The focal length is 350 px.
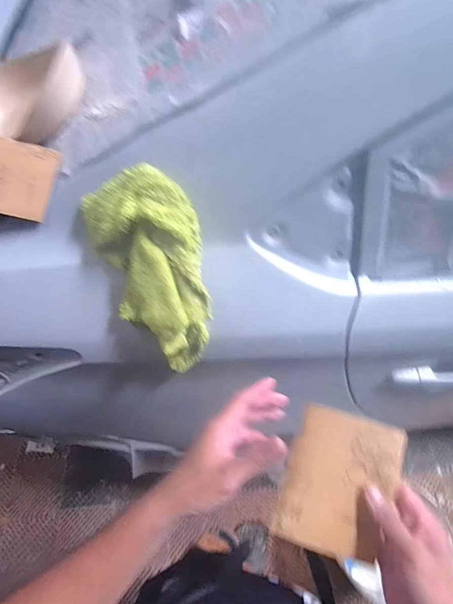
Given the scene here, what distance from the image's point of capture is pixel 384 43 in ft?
1.173

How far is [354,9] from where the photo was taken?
14.33 inches

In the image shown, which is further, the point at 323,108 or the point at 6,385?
the point at 6,385

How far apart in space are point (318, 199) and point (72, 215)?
0.336 meters

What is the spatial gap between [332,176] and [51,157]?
392 mm

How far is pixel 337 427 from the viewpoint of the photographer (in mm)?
385

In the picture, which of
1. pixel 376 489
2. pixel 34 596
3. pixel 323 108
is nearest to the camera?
pixel 34 596

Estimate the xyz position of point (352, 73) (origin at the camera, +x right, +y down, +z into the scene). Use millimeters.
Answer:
(135, -245, 374)

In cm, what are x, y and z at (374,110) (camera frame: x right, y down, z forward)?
(16.4, -21.1, 38.6)

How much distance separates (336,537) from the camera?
13.91 inches

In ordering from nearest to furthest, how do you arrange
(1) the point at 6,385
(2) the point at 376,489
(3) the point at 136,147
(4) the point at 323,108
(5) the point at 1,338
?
(2) the point at 376,489 → (4) the point at 323,108 → (3) the point at 136,147 → (5) the point at 1,338 → (1) the point at 6,385

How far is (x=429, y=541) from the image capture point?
0.329m

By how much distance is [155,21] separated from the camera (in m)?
0.499

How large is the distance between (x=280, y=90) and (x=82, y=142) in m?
0.284

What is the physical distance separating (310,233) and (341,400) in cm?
32.2

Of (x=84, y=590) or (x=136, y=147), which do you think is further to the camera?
(x=136, y=147)

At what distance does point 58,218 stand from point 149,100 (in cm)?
20.5

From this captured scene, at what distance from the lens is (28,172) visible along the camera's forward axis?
48.9 cm

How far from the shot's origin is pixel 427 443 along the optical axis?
125.6 cm

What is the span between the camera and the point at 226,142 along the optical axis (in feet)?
1.442

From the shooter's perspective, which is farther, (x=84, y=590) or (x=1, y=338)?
(x=1, y=338)

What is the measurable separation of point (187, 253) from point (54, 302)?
0.243 meters

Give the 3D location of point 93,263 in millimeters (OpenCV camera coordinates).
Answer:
(-188, -55, 493)
